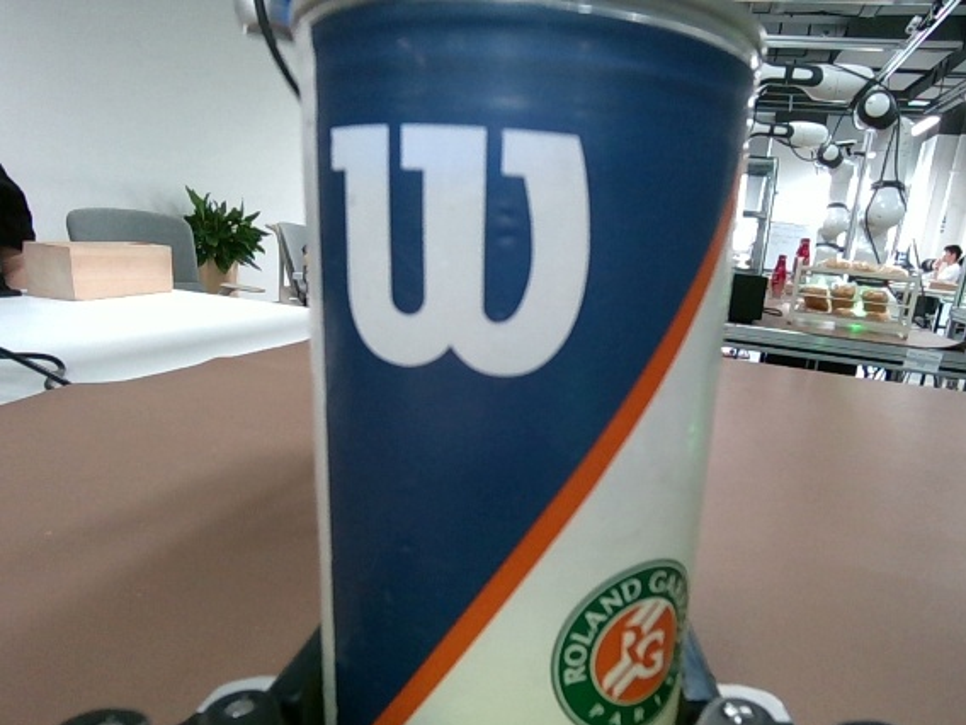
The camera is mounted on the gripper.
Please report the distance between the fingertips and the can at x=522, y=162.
approx. 130 mm
